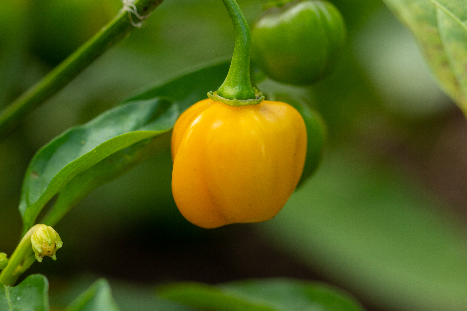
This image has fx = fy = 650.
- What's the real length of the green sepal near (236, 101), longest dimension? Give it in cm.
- roughly 1.8 centimetres
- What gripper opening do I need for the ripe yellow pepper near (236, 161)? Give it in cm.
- roughly 4.1 centimetres
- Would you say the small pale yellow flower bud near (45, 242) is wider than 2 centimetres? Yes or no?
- no
